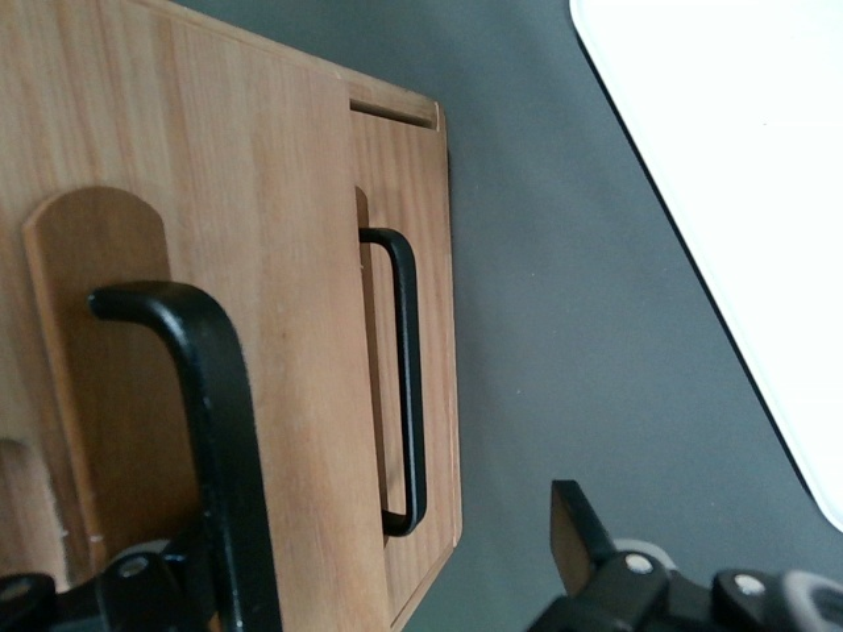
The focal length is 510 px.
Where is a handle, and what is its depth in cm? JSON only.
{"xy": [191, 323], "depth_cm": 10.8}
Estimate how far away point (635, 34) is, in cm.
29.3
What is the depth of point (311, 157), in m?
0.199
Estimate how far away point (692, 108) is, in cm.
28.8
